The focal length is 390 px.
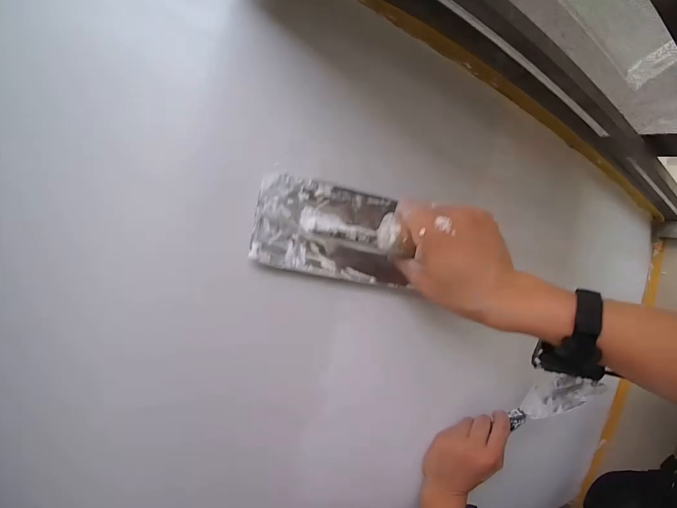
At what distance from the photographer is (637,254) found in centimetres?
62.0

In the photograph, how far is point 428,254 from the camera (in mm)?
299

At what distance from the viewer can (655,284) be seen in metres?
0.639

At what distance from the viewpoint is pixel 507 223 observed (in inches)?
17.78

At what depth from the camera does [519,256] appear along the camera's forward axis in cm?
46.5

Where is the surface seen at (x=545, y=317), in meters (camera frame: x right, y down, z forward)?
(0.154, 0.052, 0.266)

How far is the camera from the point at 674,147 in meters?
0.322

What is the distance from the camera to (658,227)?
634mm

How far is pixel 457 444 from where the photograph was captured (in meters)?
0.407

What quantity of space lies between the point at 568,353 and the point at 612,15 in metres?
0.369

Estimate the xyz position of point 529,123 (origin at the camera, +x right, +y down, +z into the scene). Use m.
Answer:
(0.244, -0.170, 0.446)

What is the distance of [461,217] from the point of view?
297 mm

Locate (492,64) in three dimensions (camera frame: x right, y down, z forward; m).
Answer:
(0.153, -0.197, 0.349)
